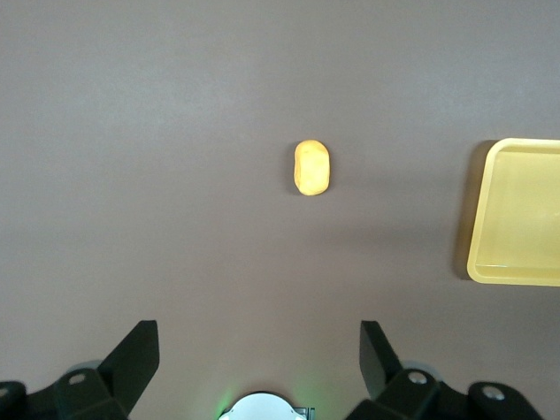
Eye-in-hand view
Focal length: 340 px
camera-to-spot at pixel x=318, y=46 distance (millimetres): 560
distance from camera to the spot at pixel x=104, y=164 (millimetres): 610
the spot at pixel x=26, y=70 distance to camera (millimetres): 580
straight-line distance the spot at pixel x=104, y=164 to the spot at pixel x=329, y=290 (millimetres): 469
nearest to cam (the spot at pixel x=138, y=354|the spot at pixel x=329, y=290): spot at pixel x=138, y=354
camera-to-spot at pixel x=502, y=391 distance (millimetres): 94
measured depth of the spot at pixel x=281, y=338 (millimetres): 668
